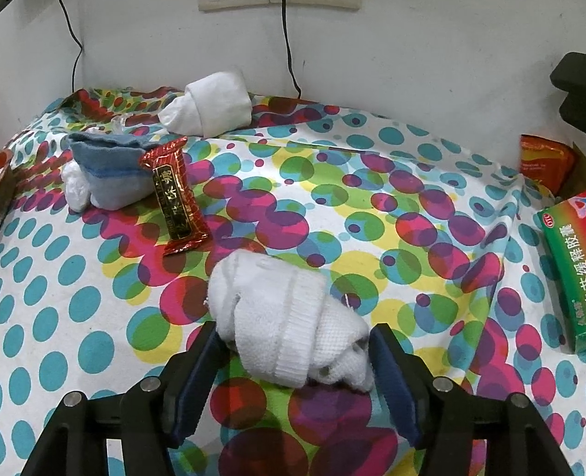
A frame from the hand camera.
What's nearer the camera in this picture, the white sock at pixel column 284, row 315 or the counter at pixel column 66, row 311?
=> the white sock
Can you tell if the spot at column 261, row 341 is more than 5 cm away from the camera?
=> yes
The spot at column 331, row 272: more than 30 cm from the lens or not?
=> no
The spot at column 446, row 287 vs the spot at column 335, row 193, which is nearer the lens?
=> the spot at column 446, row 287
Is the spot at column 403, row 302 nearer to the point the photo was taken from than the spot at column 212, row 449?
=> no
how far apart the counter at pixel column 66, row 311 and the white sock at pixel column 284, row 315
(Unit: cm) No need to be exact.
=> 14 cm
